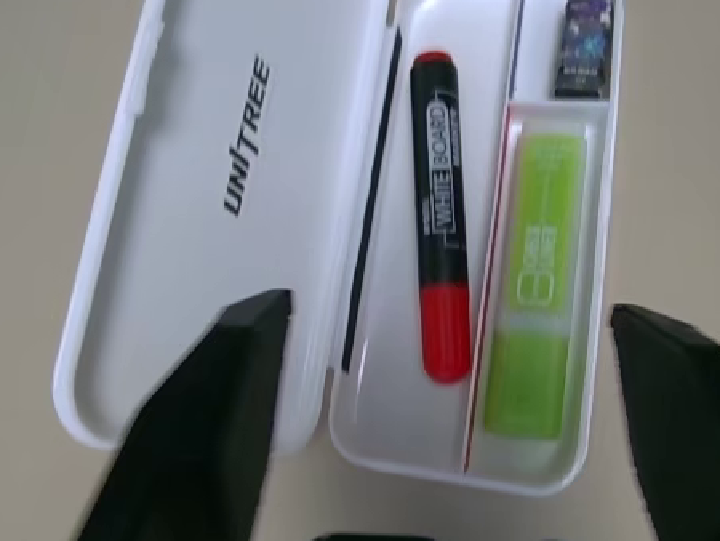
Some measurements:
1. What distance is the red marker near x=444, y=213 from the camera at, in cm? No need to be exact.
22 centimetres
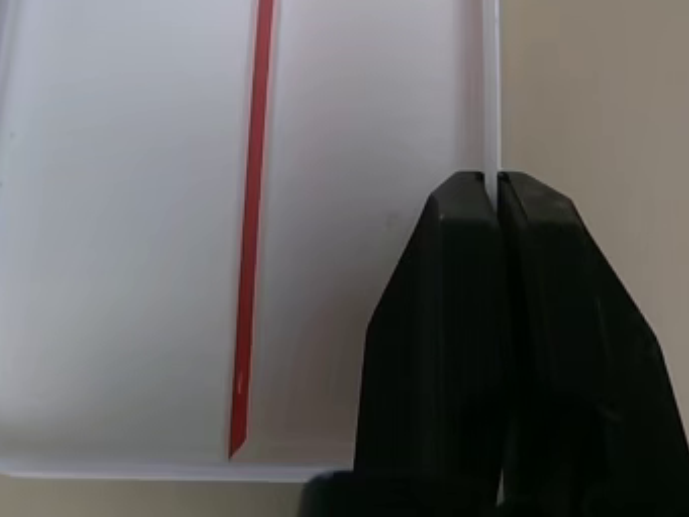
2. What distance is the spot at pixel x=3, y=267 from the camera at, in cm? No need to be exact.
13 centimetres
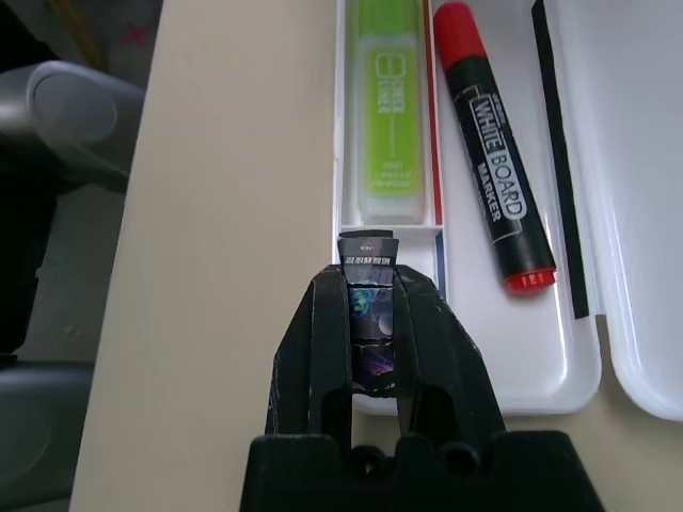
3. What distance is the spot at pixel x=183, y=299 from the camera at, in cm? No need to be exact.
16 centimetres
